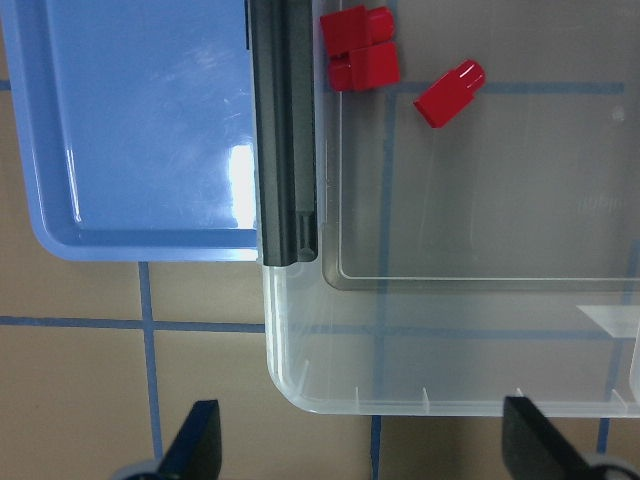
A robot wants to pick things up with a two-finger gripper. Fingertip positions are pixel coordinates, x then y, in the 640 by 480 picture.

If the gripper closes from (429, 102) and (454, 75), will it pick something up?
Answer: No

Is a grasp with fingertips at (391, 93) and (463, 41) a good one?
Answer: No

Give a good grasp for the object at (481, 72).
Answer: [[428, 70], [465, 117]]

